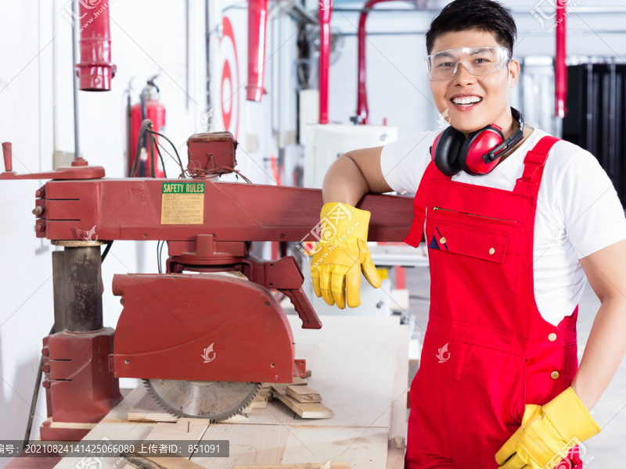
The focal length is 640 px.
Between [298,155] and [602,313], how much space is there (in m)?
7.27

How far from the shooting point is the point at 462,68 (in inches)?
53.0

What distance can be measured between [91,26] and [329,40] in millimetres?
3426

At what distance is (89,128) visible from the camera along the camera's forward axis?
257 cm

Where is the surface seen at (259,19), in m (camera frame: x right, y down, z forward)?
(-0.26, -1.05, 3.16)

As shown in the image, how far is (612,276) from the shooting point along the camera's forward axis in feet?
3.90

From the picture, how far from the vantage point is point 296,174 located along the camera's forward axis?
8155mm

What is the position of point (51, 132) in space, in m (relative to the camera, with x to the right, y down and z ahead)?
(-0.90, -0.35, 2.24)

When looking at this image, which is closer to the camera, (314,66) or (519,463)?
(519,463)

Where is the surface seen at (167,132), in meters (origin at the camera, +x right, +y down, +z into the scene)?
(-0.79, -0.55, 3.51)

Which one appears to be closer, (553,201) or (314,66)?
(553,201)

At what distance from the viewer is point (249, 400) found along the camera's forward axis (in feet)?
4.97

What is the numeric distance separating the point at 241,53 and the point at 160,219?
13.9 ft

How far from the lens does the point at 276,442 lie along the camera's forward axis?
142cm

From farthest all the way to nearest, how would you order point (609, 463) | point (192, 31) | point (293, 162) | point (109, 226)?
1. point (293, 162)
2. point (192, 31)
3. point (609, 463)
4. point (109, 226)

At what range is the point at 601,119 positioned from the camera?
10098mm

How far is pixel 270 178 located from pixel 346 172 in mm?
4958

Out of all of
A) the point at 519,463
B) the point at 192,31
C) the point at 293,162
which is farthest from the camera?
the point at 293,162

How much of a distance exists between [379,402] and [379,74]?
8207mm

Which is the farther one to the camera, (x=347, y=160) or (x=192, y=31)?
(x=192, y=31)

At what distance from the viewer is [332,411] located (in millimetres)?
1574

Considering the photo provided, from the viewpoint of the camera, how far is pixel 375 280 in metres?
1.36

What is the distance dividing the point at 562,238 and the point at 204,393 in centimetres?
88
